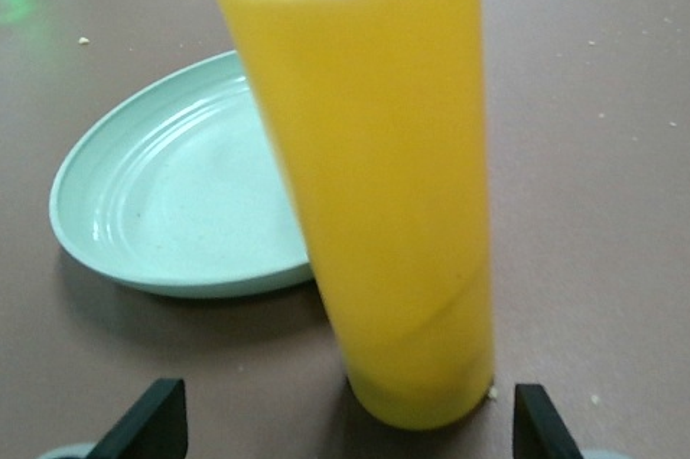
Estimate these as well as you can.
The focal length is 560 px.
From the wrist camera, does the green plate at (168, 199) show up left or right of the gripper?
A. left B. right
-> A
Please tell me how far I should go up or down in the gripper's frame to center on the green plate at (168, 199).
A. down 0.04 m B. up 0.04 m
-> B
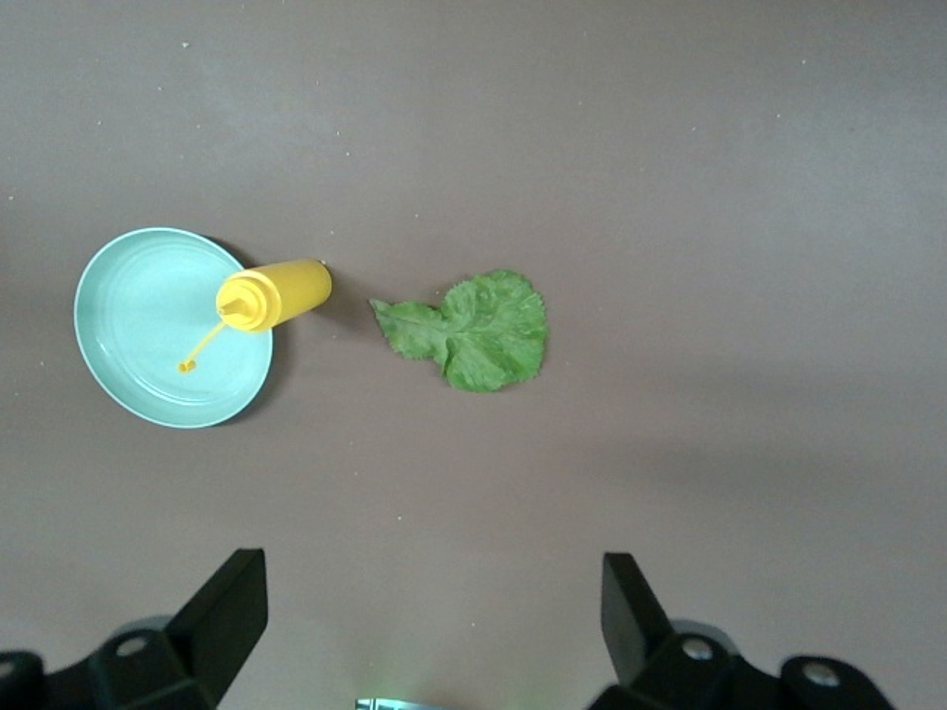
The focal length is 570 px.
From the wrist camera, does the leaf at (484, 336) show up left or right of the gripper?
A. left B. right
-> B
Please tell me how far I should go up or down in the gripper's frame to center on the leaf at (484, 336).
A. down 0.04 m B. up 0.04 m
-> B
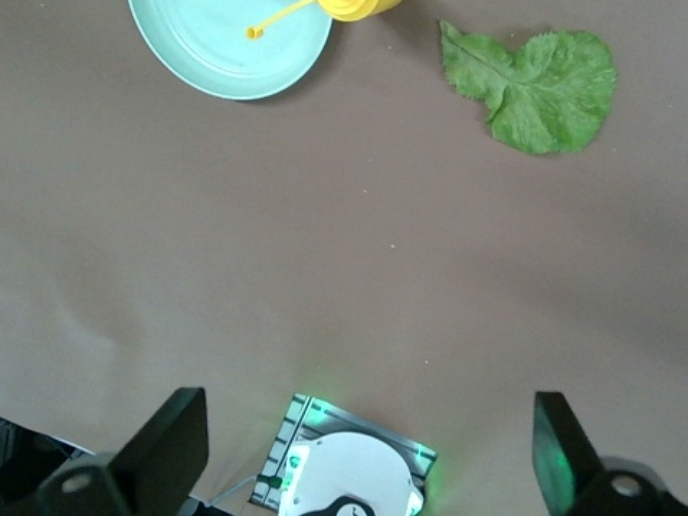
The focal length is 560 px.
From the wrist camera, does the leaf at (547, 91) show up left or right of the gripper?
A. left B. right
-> B
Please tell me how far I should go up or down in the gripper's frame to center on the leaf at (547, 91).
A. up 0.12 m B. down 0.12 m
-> A
